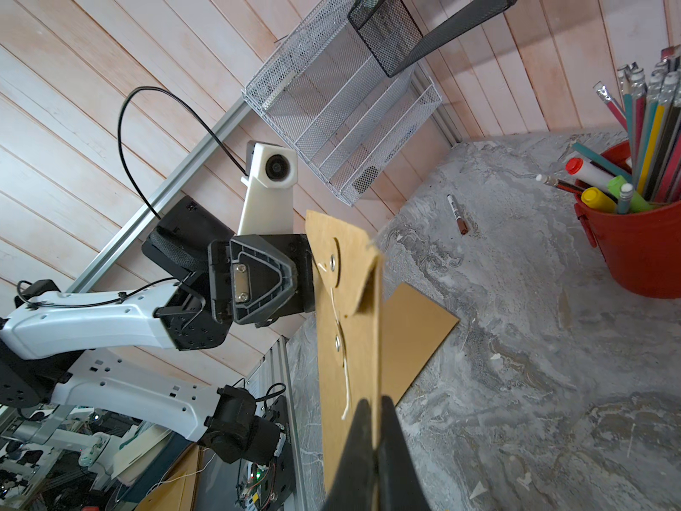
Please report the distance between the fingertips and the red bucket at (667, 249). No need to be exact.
29 centimetres
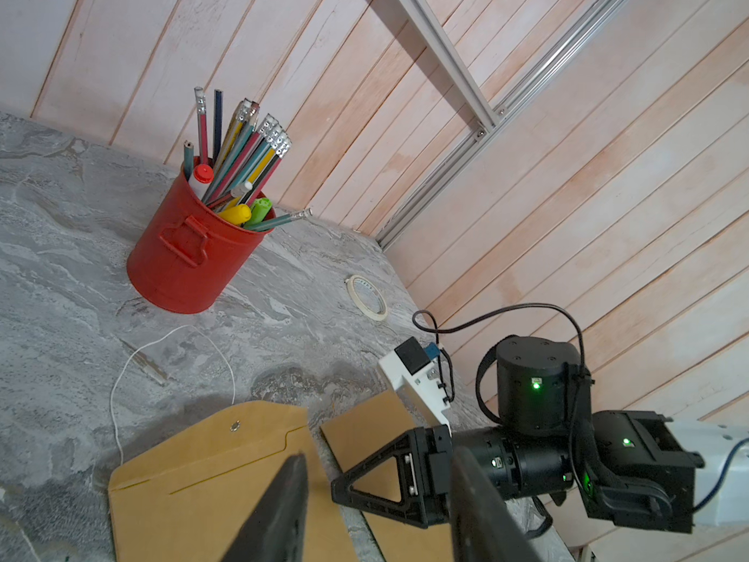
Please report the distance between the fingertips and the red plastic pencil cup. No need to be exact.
28 centimetres
